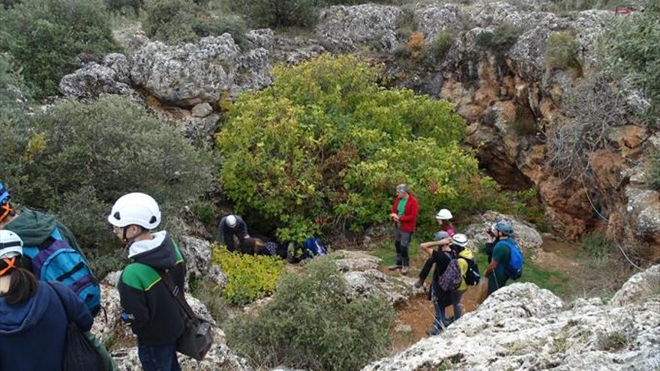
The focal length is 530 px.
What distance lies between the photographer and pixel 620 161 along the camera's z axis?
34.4 ft

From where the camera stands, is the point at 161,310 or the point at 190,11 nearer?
the point at 161,310

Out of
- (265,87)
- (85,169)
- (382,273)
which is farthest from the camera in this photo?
(265,87)

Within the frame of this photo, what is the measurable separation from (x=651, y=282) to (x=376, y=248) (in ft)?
22.8

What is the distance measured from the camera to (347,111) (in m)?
13.3

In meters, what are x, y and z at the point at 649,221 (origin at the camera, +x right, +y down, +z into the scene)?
(5.28, 0.59, 8.76)

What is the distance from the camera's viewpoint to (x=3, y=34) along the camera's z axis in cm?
1217

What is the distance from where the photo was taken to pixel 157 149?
8.04m

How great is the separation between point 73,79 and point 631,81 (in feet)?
36.5

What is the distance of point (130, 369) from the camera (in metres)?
4.79

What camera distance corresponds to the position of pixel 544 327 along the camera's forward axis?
3930 millimetres

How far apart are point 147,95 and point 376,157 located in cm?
583

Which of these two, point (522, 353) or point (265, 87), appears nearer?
point (522, 353)

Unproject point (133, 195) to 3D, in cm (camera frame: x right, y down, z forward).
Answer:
(-138, 7, 371)

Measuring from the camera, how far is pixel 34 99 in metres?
11.4

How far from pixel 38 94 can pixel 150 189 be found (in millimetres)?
5685

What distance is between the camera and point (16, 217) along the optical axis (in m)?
3.80

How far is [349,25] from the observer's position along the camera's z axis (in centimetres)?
1727

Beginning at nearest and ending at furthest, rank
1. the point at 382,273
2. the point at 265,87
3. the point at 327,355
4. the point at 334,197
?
the point at 327,355
the point at 382,273
the point at 334,197
the point at 265,87

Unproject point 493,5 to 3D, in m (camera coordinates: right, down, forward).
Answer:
(4.99, -5.48, 16.17)

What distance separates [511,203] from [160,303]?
11149 millimetres

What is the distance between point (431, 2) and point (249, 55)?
7.70m

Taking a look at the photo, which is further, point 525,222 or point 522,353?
point 525,222
